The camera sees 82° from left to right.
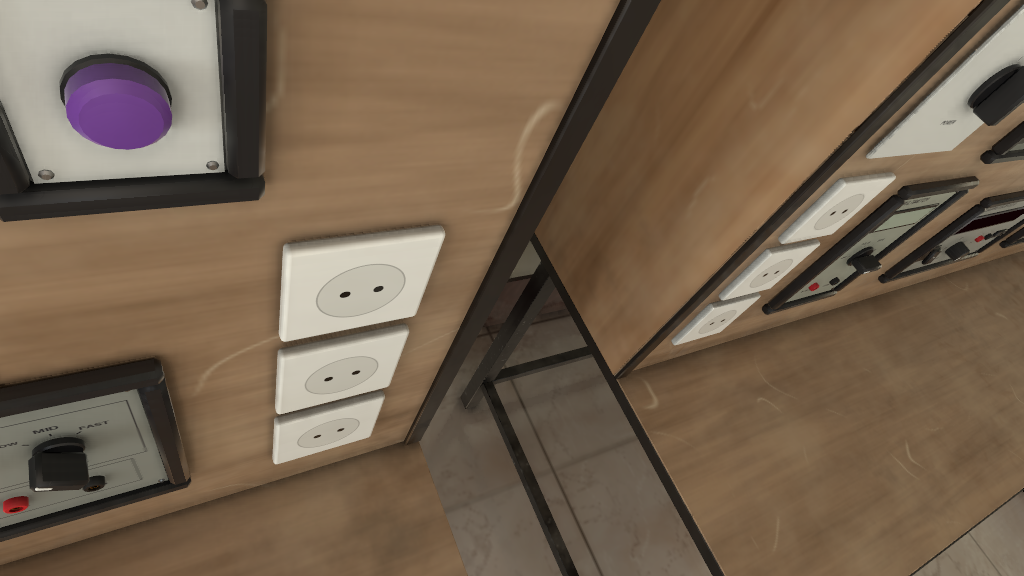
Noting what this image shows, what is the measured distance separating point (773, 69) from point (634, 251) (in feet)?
0.807

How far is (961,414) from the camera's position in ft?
3.078

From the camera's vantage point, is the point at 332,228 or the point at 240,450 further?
the point at 240,450

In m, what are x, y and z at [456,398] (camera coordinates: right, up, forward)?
(-0.142, -0.283, 1.517)

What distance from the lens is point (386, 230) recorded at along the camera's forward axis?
0.310 m

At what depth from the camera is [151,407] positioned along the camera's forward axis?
332mm

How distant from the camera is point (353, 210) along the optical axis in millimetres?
286

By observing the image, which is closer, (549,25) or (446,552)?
(549,25)

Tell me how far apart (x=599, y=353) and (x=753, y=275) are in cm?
23.2

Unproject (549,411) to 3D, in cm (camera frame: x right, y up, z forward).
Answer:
(10.0, -33.1, 158.5)

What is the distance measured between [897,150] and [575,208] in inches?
14.25

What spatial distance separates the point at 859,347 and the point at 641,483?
0.761 metres

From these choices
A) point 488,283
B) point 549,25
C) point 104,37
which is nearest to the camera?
point 104,37

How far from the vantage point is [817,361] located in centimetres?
89.9

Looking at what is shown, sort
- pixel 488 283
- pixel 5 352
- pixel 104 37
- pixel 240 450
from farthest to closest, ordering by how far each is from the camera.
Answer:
pixel 240 450, pixel 488 283, pixel 5 352, pixel 104 37

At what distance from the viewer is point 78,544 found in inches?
18.80

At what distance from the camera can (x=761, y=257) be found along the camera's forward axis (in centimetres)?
59.1

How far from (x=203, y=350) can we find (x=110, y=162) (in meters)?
0.154

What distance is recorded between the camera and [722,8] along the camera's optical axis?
1.741ft

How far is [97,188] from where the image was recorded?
0.674 ft

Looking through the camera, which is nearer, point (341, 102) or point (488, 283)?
point (341, 102)

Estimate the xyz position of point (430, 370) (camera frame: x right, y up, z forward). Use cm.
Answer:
(-6.7, -6.8, 48.9)

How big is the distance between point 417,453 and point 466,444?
2.846ft
